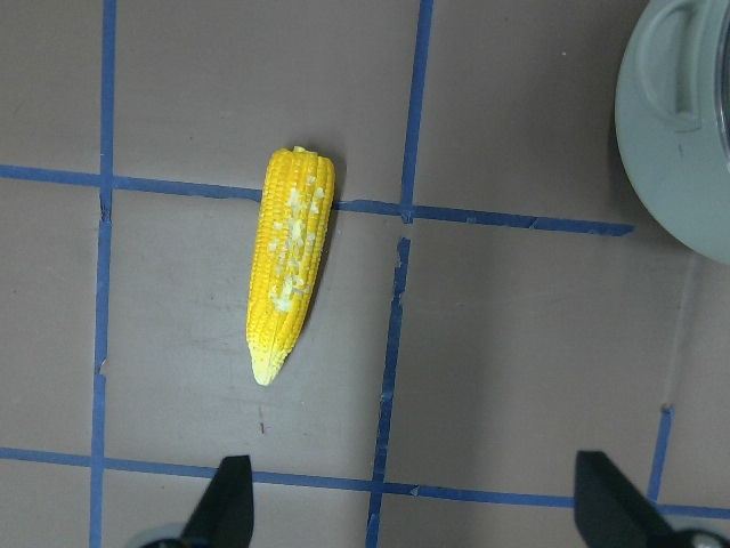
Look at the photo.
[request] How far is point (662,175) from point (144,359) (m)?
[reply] 0.413
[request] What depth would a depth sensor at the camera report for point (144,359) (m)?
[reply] 0.429
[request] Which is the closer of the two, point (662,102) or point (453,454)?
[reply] point (662,102)
